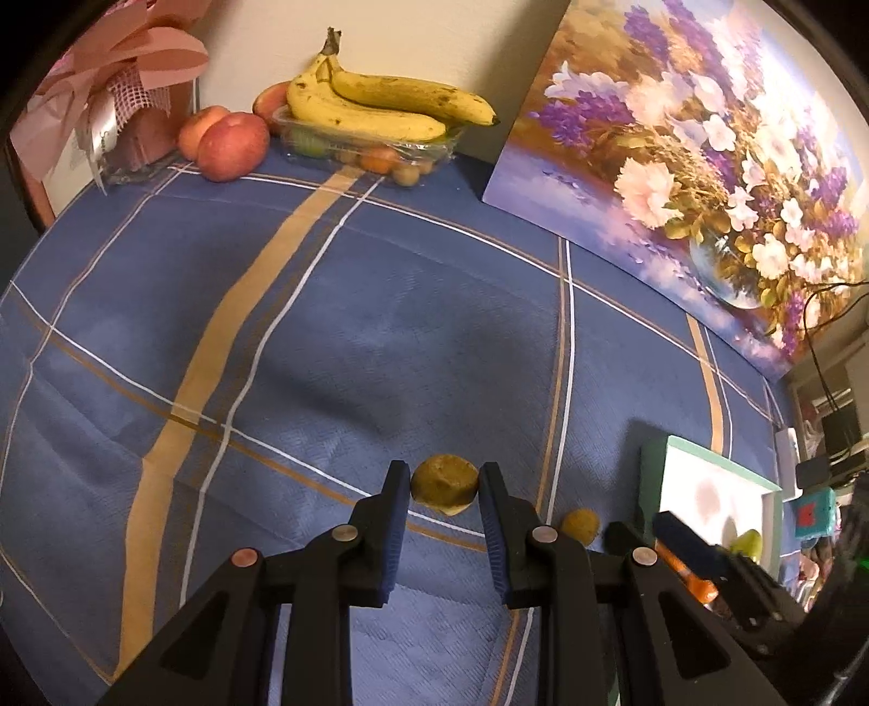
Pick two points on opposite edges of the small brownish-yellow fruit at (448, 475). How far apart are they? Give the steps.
True size: about 2.2 cm
Endpoints: (433, 510), (457, 455)
Size in pixels = sqrt((457 - 433)^2 + (510 - 455)^2) = 60 px
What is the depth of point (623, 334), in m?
0.268
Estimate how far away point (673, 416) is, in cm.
24.5
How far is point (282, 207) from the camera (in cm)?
23.2
